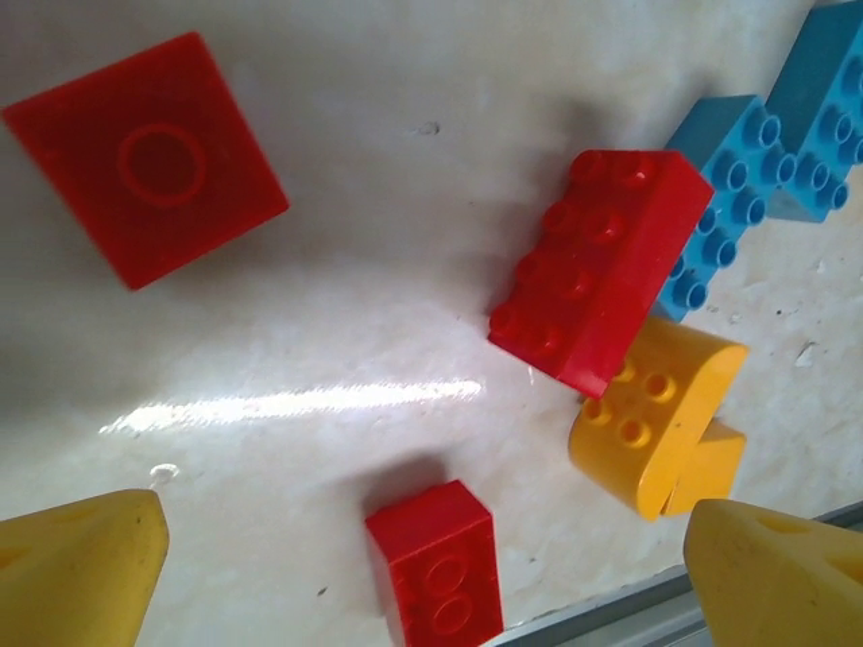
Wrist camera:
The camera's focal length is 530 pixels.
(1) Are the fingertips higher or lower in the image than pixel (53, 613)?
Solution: Higher
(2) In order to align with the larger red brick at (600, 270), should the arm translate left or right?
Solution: Right
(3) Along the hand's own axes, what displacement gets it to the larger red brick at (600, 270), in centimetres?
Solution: Right by 4.3 centimetres; up by 2.7 centimetres; forward by 5.6 centimetres
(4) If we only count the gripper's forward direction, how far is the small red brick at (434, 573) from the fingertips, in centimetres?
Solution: About 3.1 centimetres
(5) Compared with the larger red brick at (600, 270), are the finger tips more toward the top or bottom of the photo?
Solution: Bottom
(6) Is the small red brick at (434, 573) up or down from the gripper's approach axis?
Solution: Down
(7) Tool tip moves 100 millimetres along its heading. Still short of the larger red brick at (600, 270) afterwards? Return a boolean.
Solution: False
